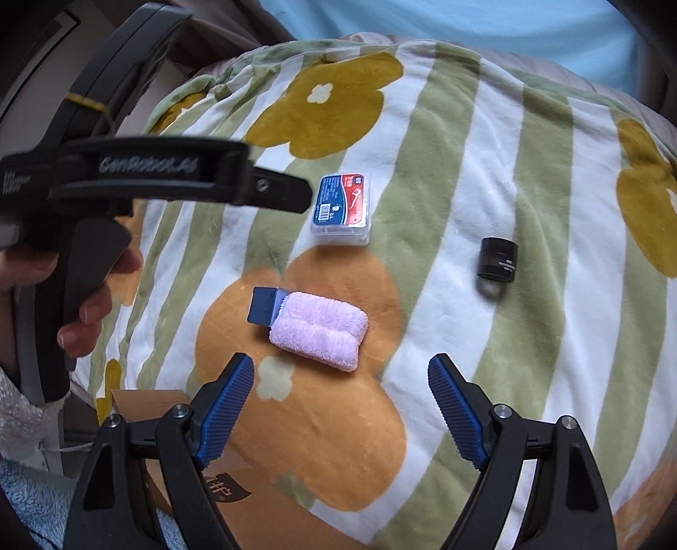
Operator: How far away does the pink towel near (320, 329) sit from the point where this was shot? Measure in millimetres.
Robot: 202 mm
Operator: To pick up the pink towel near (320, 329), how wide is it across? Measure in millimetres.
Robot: 50 mm
